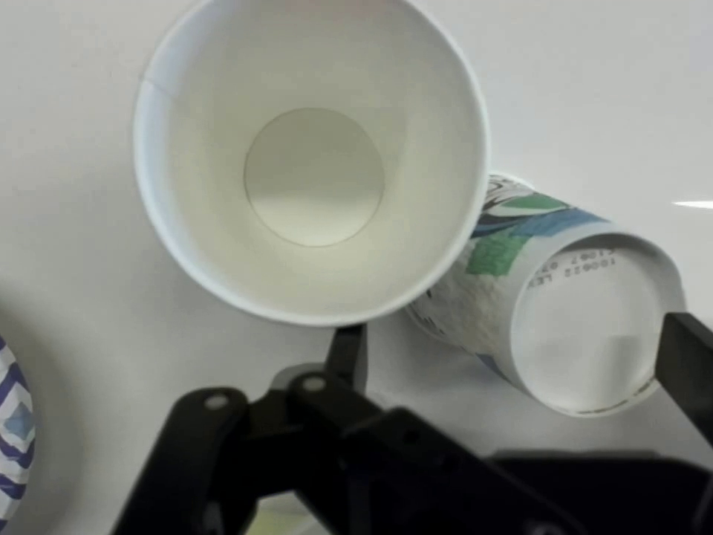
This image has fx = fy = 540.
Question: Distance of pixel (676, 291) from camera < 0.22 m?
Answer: Yes.

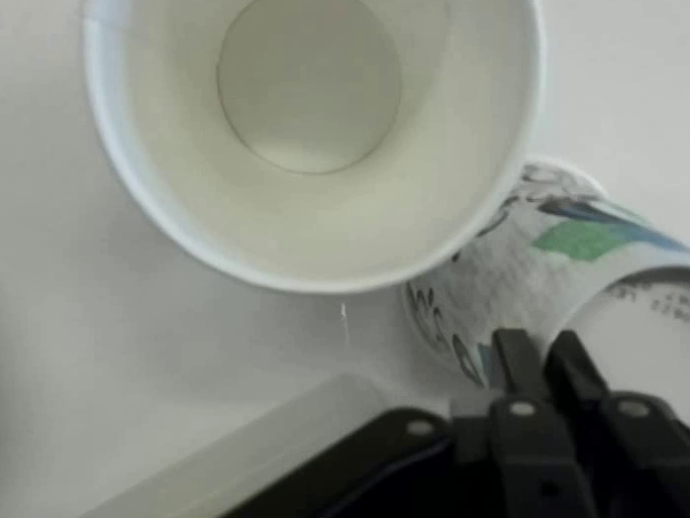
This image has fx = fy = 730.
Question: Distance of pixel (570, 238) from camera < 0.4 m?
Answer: Yes.

